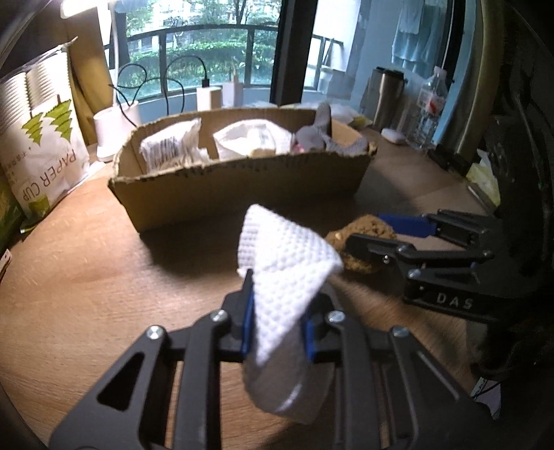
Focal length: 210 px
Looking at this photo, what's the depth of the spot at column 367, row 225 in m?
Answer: 0.175m
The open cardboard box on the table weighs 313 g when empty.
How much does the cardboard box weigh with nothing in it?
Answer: The empty cardboard box weighs 313 g.
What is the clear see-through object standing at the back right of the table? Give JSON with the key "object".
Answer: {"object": "plastic bottle"}
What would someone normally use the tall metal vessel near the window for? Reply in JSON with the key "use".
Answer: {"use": "holding drinks"}
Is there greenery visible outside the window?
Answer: Yes, there are green leaves outside the window.
